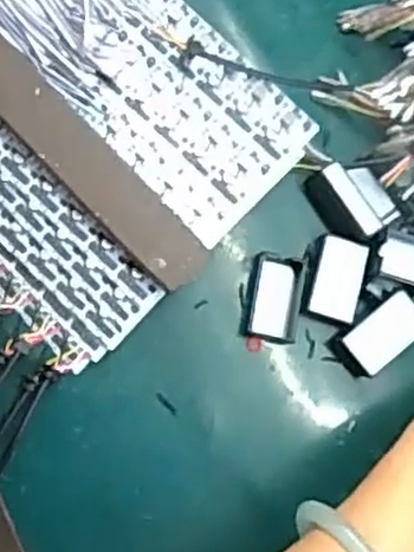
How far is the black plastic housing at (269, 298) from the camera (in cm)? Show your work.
Edges: (279, 256), (266, 341)
Actual span ≈ 5.4 cm
Span in the image = sqrt((279 - 266)^2 + (341 - 256)^2) = 86 px
Focal length ≈ 770 px
Depth = focal length * actual span / span in the image = 770 * 5.4 / 86 = 48.3 cm
